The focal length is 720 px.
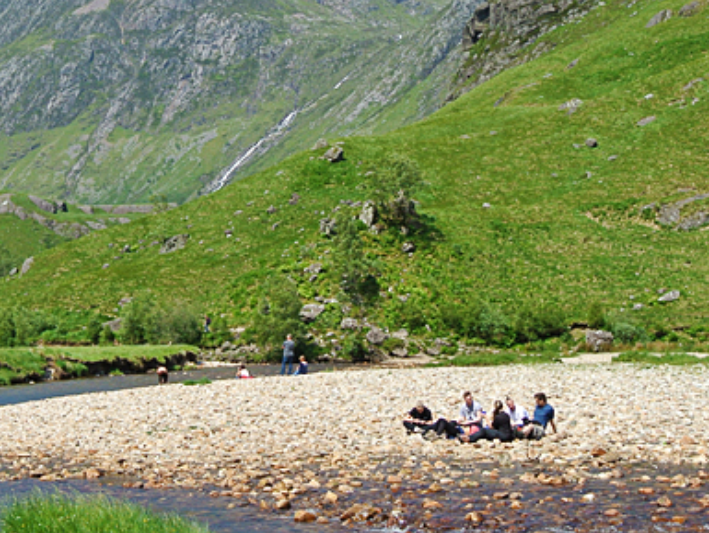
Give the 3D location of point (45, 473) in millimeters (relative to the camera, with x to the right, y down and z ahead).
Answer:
(-9546, 6390, 22213)

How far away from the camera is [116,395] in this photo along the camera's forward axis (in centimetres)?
4114

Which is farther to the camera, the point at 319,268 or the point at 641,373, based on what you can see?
the point at 319,268

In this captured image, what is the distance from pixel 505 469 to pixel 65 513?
493 inches

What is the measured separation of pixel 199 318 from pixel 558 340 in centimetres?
3439

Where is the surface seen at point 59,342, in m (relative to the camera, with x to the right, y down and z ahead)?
(-29.55, 7.66, 72.64)

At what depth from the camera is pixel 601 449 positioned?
2227 cm

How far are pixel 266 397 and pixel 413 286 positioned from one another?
32739mm

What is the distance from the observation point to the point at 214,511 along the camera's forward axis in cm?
1745

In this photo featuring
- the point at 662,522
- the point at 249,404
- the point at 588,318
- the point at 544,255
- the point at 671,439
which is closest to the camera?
the point at 662,522

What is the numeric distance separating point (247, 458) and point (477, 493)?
27.0ft

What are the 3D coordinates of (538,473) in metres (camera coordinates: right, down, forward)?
(5.24, 5.88, 20.14)

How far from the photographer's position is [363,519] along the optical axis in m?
16.5

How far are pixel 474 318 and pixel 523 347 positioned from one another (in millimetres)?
5479

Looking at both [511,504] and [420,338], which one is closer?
[511,504]

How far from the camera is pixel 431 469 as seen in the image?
21.2 m

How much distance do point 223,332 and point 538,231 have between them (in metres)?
33.8

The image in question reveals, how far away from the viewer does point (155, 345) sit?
66457 millimetres

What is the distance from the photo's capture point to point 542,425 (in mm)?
25073

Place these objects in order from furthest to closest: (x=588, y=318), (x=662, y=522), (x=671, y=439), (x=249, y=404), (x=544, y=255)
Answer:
(x=544, y=255), (x=588, y=318), (x=249, y=404), (x=671, y=439), (x=662, y=522)

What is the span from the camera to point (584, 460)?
2131 cm

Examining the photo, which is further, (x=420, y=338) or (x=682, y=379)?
(x=420, y=338)

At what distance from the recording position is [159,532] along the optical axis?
1254 centimetres
